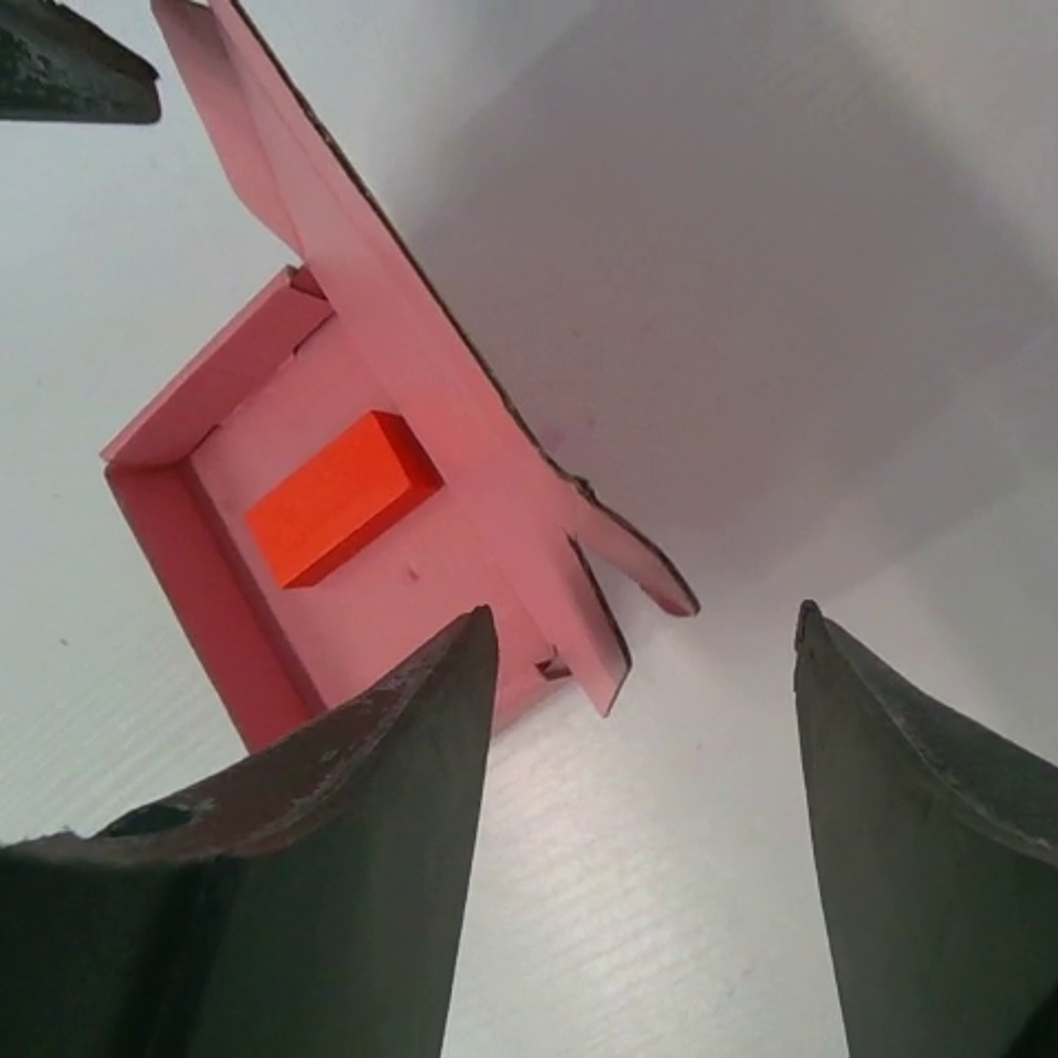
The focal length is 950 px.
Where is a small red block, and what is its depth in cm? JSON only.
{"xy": [362, 479], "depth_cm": 24.7}
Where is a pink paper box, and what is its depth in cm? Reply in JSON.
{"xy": [472, 563], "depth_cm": 25.0}
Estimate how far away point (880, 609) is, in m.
0.21
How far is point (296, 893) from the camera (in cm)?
6.5
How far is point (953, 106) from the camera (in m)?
0.21
